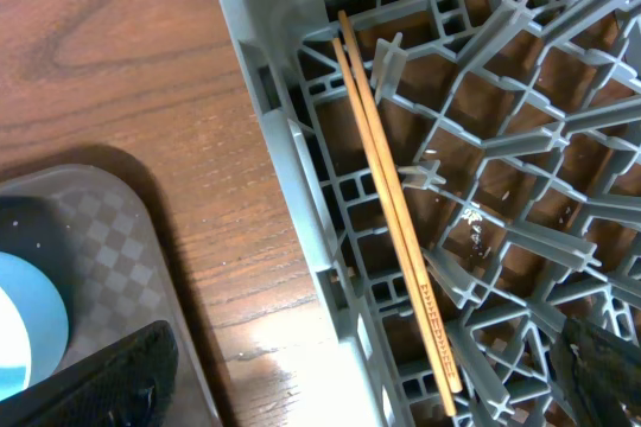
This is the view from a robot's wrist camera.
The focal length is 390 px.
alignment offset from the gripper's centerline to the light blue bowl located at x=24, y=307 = 194 mm left and 70 mm down.
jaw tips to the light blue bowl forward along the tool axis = 104 mm.
